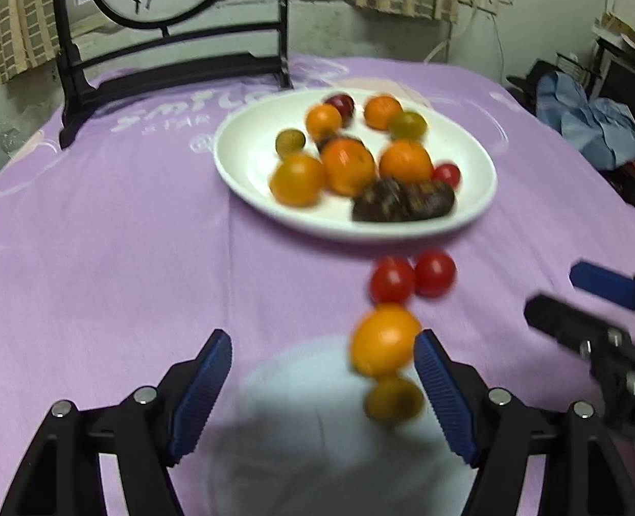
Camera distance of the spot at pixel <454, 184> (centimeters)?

around 24.0 centimetres

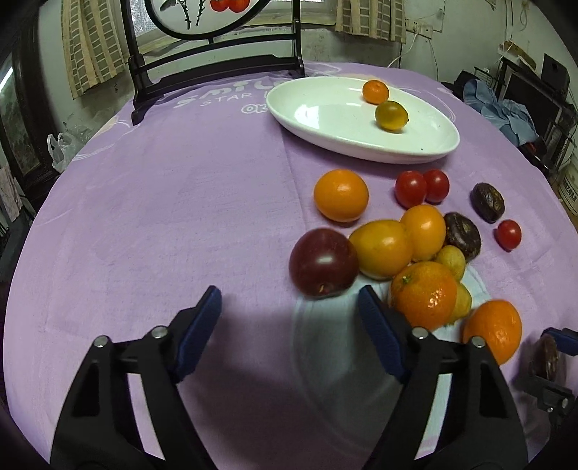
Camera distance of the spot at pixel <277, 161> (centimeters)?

around 20.4 centimetres

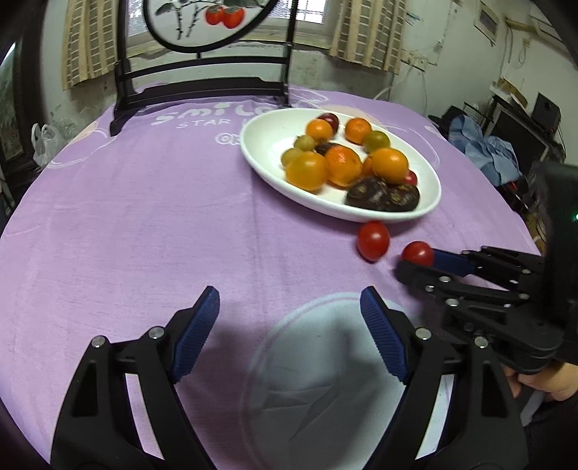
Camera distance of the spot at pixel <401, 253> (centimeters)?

around 18.9 centimetres

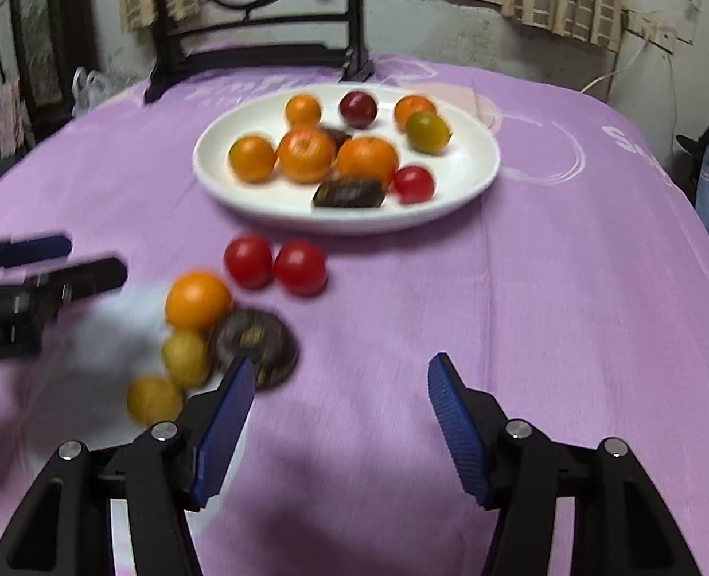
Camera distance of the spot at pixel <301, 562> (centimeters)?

around 10.9 centimetres

